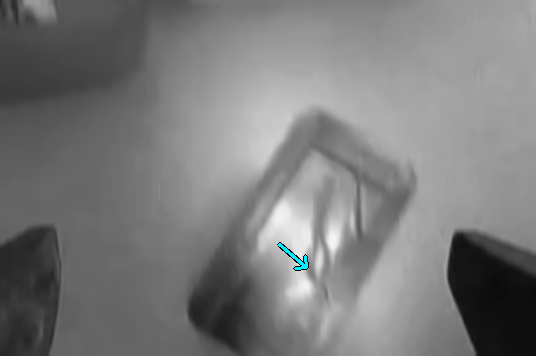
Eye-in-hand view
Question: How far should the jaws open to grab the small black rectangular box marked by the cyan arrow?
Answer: 0.031 m

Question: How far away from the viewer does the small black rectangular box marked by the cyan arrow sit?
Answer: 0.129 m

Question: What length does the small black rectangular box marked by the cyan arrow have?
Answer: 0.056 m

